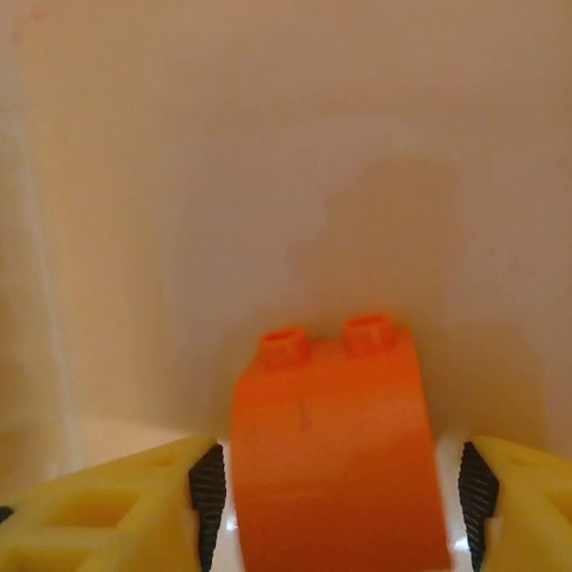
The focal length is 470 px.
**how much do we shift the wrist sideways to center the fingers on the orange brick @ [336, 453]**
For the orange brick @ [336, 453]: 1 millimeter to the left.

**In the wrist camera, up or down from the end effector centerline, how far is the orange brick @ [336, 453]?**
Go 20 millimeters up.

